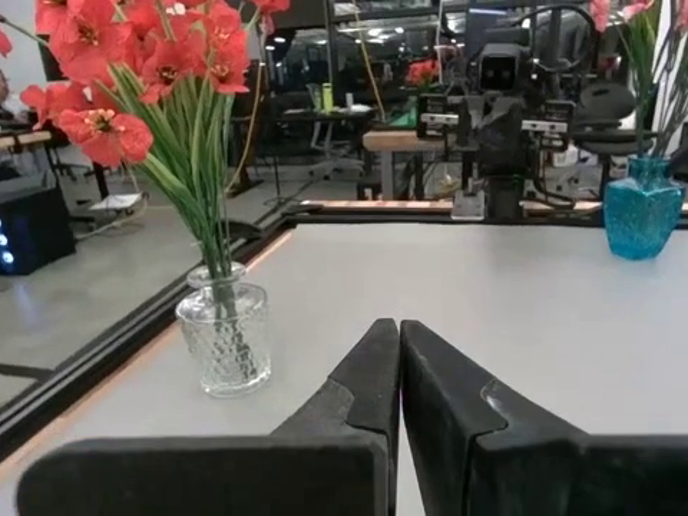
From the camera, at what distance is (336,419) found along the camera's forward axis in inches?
2.42

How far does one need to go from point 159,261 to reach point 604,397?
3.30m

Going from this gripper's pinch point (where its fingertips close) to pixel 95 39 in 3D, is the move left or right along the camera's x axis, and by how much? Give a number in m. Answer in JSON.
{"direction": "left", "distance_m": 0.119}

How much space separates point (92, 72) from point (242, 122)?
471.2 centimetres

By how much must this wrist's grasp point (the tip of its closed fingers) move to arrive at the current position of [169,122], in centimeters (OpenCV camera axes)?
(-11.4, -9.9, 16.4)

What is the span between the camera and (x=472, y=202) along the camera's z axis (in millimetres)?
801

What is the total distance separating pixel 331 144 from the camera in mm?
4828

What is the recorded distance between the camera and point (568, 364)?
384 mm

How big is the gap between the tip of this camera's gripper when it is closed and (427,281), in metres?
0.46

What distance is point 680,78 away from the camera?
1.587ft

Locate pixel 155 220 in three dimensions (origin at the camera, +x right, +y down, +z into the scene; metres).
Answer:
(-1.695, -0.341, 4.204)

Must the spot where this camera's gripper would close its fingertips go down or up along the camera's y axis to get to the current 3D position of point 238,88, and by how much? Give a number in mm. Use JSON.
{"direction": "up", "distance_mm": 109}

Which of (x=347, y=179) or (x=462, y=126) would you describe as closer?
(x=462, y=126)

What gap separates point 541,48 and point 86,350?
1.967 ft

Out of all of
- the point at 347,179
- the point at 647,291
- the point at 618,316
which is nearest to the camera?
the point at 618,316

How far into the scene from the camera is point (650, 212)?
1.827ft

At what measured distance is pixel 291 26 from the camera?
439.9cm

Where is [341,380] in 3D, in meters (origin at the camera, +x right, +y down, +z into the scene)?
(0.000, 0.020, 0.074)

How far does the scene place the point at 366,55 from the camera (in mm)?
4468

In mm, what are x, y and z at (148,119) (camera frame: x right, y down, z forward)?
(-111, -78, 265)

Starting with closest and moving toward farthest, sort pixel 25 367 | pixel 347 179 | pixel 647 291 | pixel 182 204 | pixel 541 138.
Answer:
pixel 182 204
pixel 647 291
pixel 541 138
pixel 25 367
pixel 347 179

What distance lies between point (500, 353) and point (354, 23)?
15.139 ft

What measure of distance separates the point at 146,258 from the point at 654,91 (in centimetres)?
335.7

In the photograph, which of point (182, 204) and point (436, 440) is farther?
point (182, 204)

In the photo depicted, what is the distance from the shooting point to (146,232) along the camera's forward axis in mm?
3877

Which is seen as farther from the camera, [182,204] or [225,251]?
[225,251]

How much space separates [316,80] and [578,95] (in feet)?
14.25
